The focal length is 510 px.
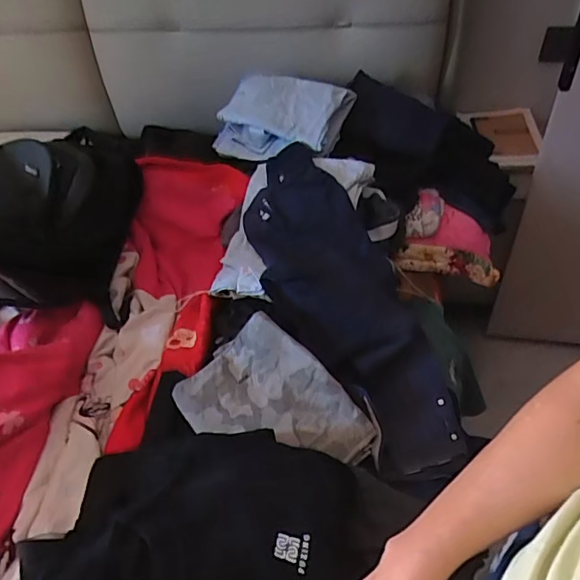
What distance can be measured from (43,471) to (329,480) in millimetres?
424

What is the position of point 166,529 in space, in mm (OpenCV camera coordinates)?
(-137, 265, 565)

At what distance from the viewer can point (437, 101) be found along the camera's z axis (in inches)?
52.26

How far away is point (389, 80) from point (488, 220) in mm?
406

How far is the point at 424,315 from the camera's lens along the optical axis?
3.119 ft

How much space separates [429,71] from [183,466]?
3.614ft

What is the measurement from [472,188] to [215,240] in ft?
1.898

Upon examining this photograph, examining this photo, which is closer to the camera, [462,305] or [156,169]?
[156,169]

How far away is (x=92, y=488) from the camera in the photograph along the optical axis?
0.718 metres

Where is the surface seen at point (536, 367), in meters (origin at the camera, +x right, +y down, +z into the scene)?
(0.747, 0.234, 1.566)

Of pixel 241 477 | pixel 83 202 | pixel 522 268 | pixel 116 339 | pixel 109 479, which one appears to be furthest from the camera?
pixel 522 268

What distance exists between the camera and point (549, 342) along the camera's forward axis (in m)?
1.544

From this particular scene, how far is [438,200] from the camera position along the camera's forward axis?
1.084 m

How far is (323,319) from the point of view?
0.849 metres

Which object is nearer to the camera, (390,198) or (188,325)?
(188,325)

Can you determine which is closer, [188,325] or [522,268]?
[188,325]

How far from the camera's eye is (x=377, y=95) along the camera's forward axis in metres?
1.215

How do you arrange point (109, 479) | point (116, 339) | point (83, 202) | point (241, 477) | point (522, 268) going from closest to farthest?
point (241, 477)
point (109, 479)
point (116, 339)
point (83, 202)
point (522, 268)

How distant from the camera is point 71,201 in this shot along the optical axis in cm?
101.8

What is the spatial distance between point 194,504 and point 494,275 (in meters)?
0.782

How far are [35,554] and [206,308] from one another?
1.554 ft

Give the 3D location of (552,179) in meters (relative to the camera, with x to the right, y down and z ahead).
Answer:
(0.612, -0.257, 1.206)

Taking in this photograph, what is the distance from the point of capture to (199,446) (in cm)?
66.6
